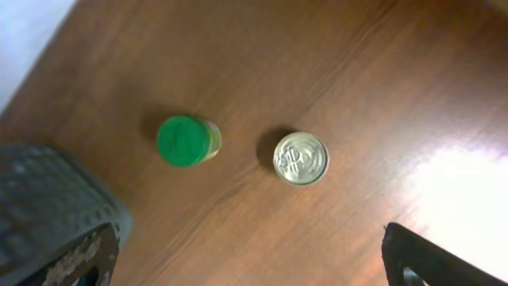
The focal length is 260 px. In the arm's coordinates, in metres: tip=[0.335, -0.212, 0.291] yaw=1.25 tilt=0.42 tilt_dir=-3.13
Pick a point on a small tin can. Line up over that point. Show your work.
Small tin can: at (300, 155)
Going straight down, the gripper lands at: (280, 161)
Gap right in the picture: about 0.027 m
Gap up in the picture: about 0.008 m
Picture right, in the arm's axes = (cos(yaw), sin(yaw)) = (cos(1.25), sin(1.25)) = (0.315, 0.949)
Picture up, in the arm's axes = (-sin(yaw), cos(yaw)) = (-0.949, 0.315)
Move = gap right * picture right + gap up * picture up = 0.027 * (0.315, 0.949) + 0.008 * (-0.949, 0.315) = (0.001, 0.028) m
New position = tip + move = (0.335, -0.212) + (0.001, 0.028) = (0.336, -0.184) m
Length of the move = sqrt(0.001^2 + 0.028^2) = 0.028 m
Lined up to begin with (within 0.02 m)? 0.028 >= 0.02, so no
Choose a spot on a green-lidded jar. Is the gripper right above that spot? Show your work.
Green-lidded jar: at (189, 137)
Going straight down, the gripper lands at: (280, 161)
Gap right in the picture: about -0.114 m
Gap up in the picture: about 0.033 m
Picture right, in the arm's axes = (cos(yaw), sin(yaw)) = (cos(1.25), sin(1.25)) = (0.315, 0.949)
Picture up, in the arm's axes = (-sin(yaw), cos(yaw)) = (-0.949, 0.315)
Move = gap right * picture right + gap up * picture up = -0.114 * (0.315, 0.949) + 0.033 * (-0.949, 0.315) = (-0.067, -0.098) m
New position = tip + move = (0.335, -0.212) + (-0.067, -0.098) = (0.268, -0.310) m
Length of the move = sqrt((-0.067)^2 + (-0.098)^2) = 0.119 m
Lined up (within 0.02 m)? 0.119 >= 0.02, so no
